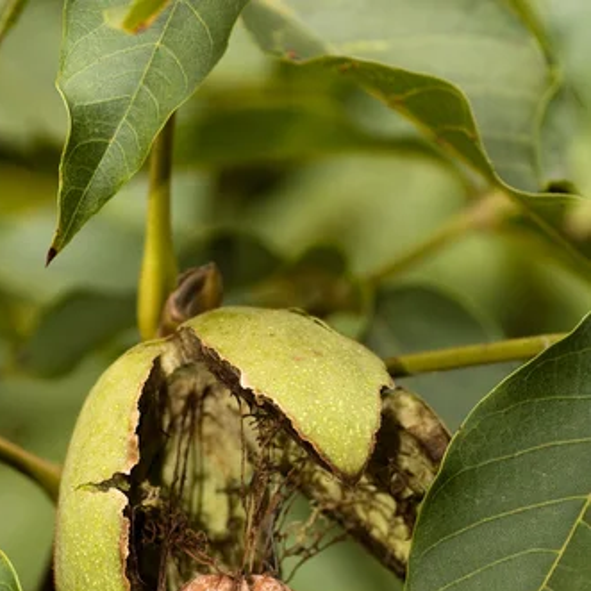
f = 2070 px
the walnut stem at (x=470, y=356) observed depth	39 cm
